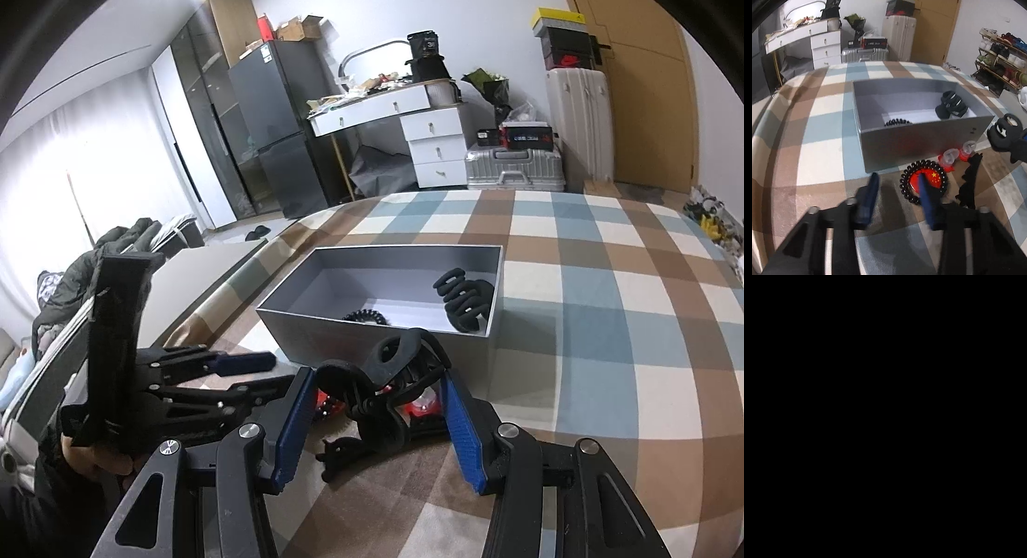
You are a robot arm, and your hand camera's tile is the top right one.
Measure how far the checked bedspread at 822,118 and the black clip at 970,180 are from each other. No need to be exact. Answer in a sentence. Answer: The black clip at 970,180 lies at a distance from the checked bedspread at 822,118 of about 24 cm.
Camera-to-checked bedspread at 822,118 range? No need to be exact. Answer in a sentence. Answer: The checked bedspread at 822,118 has a depth from the camera of 19 cm.
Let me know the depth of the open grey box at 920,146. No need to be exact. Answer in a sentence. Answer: From the lens, the open grey box at 920,146 is about 13 cm away.
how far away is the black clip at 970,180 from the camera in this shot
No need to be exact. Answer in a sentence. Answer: Seen from the camera, the black clip at 970,180 lies at a depth of 13 cm.
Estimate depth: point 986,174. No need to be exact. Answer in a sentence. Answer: From the lens, point 986,174 is about 15 cm away.
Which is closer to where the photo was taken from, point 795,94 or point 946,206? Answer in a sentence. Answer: In this photo, of point 795,94 and point 946,206, the one closer to the camera is point 946,206.
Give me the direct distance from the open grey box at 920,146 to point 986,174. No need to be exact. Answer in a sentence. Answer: The actual distance between the open grey box at 920,146 and point 986,174 is close to 12 cm.
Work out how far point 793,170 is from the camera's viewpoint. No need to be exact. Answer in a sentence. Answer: The depth of point 793,170 is 13 cm.
